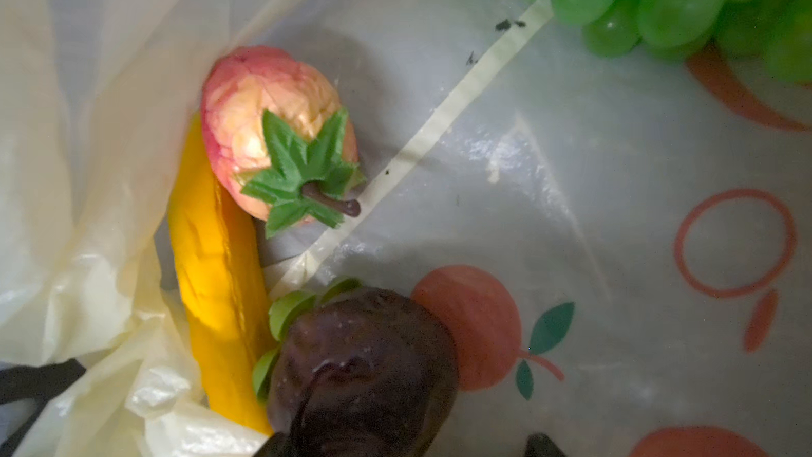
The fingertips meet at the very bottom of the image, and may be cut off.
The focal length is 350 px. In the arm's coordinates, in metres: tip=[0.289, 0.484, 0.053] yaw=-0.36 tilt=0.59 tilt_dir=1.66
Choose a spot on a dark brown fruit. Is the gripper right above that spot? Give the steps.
Dark brown fruit: pixel (361, 385)
Spot straight below the gripper: (410, 443)
Offset right in the picture ≈ -0.013 m
Offset up in the picture ≈ 0.015 m
Picture right, in the arm's axes = (cos(yaw), sin(yaw)) = (cos(-0.36), sin(-0.36)) = (0.936, -0.352)
Picture up, in the arm's axes = (-sin(yaw), cos(yaw)) = (0.352, 0.936)
Move = offset right * picture right + offset up * picture up = -0.013 * (0.936, -0.352) + 0.015 * (0.352, 0.936) = (-0.007, 0.019) m
Target = tip + move = (0.289, 0.484) + (-0.007, 0.019) = (0.282, 0.503) m
Distance to move = sqrt((-0.007)^2 + 0.019^2) = 0.02025 m
Lined up (within 0.02 m)? 0.02025 >= 0.02, so no
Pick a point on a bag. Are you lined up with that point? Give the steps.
Bag: pixel (606, 199)
Spot straight below the gripper: (410, 443)
Offset right in the picture ≈ 0.060 m
Offset up in the picture ≈ 0.068 m
Picture right, in the arm's axes = (cos(yaw), sin(yaw)) = (cos(-0.36), sin(-0.36)) = (0.936, -0.352)
Picture up, in the arm's axes = (-sin(yaw), cos(yaw)) = (0.352, 0.936)
Move = offset right * picture right + offset up * picture up = 0.060 * (0.936, -0.352) + 0.068 * (0.352, 0.936) = (0.080, 0.043) m
Target = tip + move = (0.289, 0.484) + (0.080, 0.043) = (0.369, 0.527) m
Distance to move = sqrt(0.080^2 + 0.043^2) = 0.091 m
Lined up (within 0.02 m)? 0.091 >= 0.02, so no
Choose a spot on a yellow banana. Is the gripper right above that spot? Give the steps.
Yellow banana: pixel (217, 273)
Spot straight below the gripper: (410, 443)
Offset right in the picture ≈ -0.074 m
Offset up in the picture ≈ 0.044 m
Picture right, in the arm's axes = (cos(yaw), sin(yaw)) = (cos(-0.36), sin(-0.36)) = (0.936, -0.352)
Picture up, in the arm's axes = (-sin(yaw), cos(yaw)) = (0.352, 0.936)
Move = offset right * picture right + offset up * picture up = -0.074 * (0.936, -0.352) + 0.044 * (0.352, 0.936) = (-0.054, 0.067) m
Target = tip + move = (0.289, 0.484) + (-0.054, 0.067) = (0.235, 0.551) m
Distance to move = sqrt((-0.054)^2 + 0.067^2) = 0.086 m
Lined up (within 0.02 m)? 0.086 >= 0.02, so no
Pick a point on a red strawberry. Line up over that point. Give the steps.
Red strawberry: pixel (256, 110)
Spot straight below the gripper: (410, 443)
Offset right in the picture ≈ -0.047 m
Offset up in the picture ≈ 0.091 m
Picture right, in the arm's axes = (cos(yaw), sin(yaw)) = (cos(-0.36), sin(-0.36)) = (0.936, -0.352)
Picture up, in the arm's axes = (-sin(yaw), cos(yaw)) = (0.352, 0.936)
Move = offset right * picture right + offset up * picture up = -0.047 * (0.936, -0.352) + 0.091 * (0.352, 0.936) = (-0.012, 0.102) m
Target = tip + move = (0.289, 0.484) + (-0.012, 0.102) = (0.277, 0.586) m
Distance to move = sqrt((-0.012)^2 + 0.102^2) = 0.103 m
Lined up to begin with (within 0.02 m)? 0.103 >= 0.02, so no
